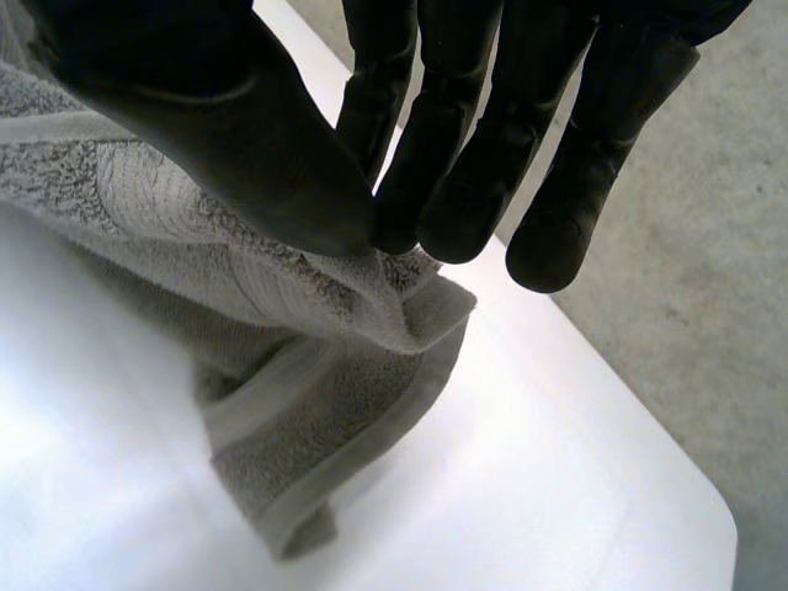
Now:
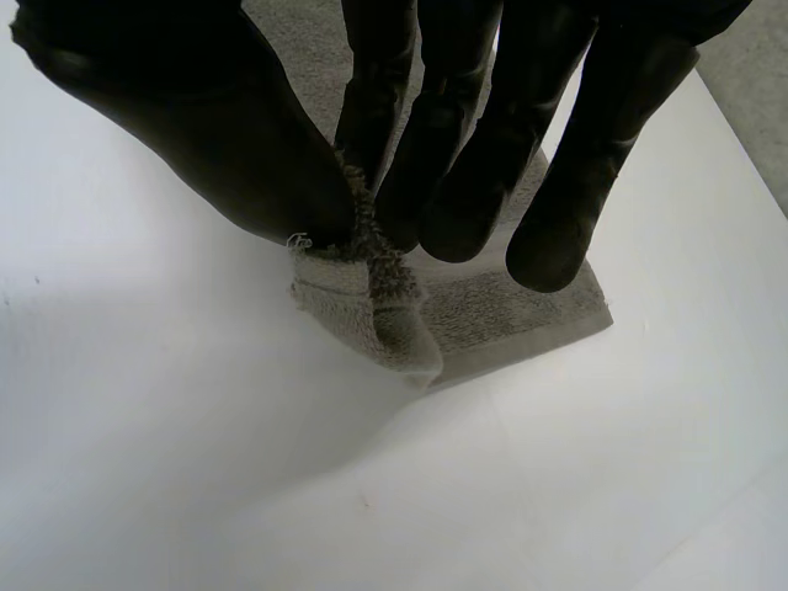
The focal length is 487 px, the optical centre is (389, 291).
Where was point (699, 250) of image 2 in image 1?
[488, 357]
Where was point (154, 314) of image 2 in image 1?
out of view
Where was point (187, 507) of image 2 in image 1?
out of view
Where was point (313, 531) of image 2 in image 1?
out of view
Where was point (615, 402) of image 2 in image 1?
[425, 562]
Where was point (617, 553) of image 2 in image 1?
out of view
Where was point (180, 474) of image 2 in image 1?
out of view
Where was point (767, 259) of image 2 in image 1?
[550, 348]
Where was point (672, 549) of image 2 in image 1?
out of view
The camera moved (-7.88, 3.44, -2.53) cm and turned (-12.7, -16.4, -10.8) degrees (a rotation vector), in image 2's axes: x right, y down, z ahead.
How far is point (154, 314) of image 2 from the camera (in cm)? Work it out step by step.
Same point in image 1: out of view, so can't triangulate
Depth by eye ≈ 25.3 cm
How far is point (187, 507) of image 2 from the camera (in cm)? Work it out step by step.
Same point in image 1: out of view, so can't triangulate
Depth by eye ≈ 23.0 cm
